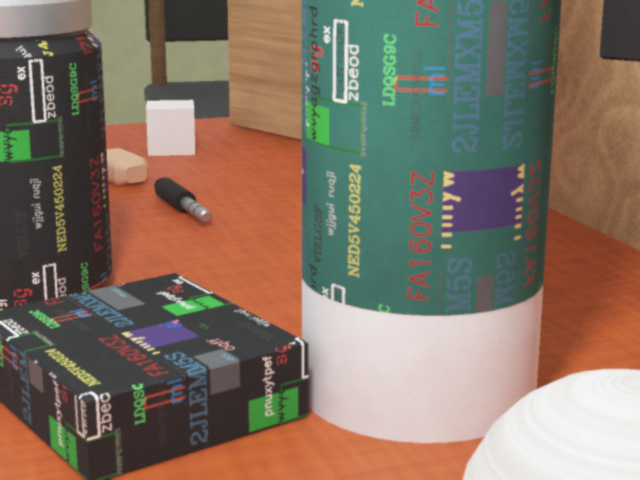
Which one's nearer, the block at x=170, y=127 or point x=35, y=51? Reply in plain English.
It looks like point x=35, y=51 is nearer.
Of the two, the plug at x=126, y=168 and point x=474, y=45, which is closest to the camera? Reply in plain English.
Point x=474, y=45 is nearer.
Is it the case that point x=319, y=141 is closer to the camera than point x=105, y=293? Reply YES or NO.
YES
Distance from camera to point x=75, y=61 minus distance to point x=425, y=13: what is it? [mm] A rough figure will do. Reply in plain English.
Looks like 121mm.
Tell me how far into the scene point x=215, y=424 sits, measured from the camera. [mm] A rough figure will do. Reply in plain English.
Its depth is about 337mm.
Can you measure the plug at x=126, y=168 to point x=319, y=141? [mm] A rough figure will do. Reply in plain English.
Best guess: 311mm.
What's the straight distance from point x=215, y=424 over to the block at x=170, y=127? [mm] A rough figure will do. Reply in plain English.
roughly 393mm
